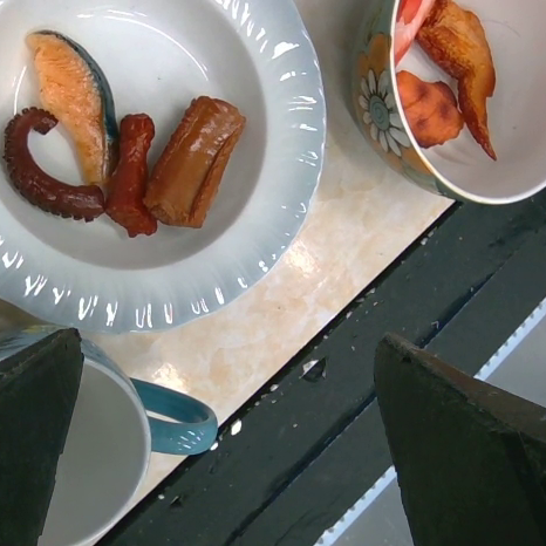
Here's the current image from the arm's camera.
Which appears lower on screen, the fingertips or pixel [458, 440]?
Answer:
pixel [458, 440]
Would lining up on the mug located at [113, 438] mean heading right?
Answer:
no
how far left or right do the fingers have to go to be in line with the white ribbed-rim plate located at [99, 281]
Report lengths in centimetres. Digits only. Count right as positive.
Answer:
-6.2
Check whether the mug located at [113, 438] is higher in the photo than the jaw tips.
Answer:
no
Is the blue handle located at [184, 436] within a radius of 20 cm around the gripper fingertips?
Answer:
yes
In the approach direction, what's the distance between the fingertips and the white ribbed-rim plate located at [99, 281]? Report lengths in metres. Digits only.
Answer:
0.080
